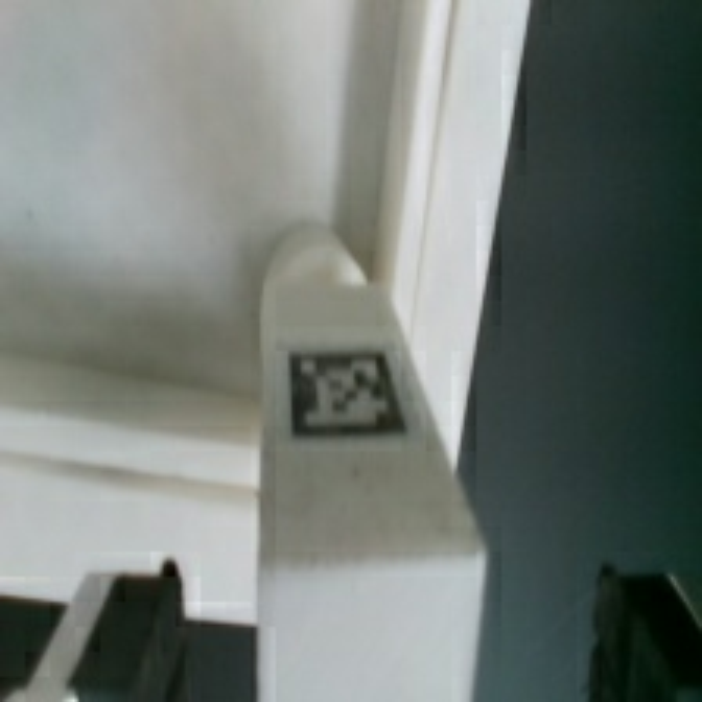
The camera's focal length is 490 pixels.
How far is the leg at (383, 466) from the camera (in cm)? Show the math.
Physical size: about 2.9 cm
Opposite edges: (261, 466), (449, 466)
Size in pixels = 449 - 261 = 188 px
Depth = focal length * physical size / size in pixels = 490 * 2.9 / 188 = 7.6 cm
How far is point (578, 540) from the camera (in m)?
0.204
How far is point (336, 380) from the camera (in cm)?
9.4
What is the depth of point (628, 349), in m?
0.197
